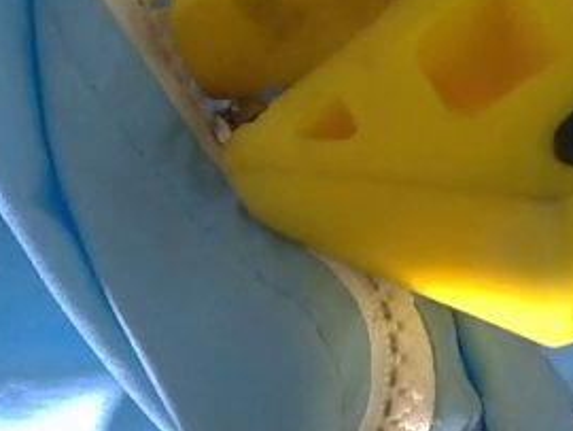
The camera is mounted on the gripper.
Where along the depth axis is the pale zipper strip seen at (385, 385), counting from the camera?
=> 8.9 centimeters
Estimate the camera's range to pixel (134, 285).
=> 8.8 centimeters
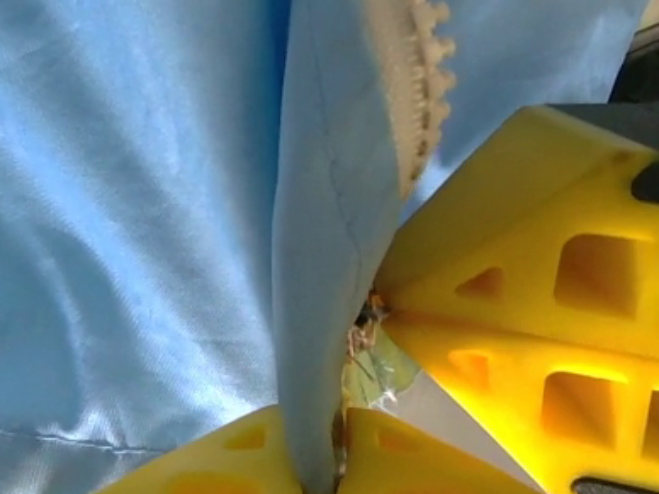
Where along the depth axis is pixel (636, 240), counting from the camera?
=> 8.2 centimeters
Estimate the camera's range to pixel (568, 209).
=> 8.3 centimeters
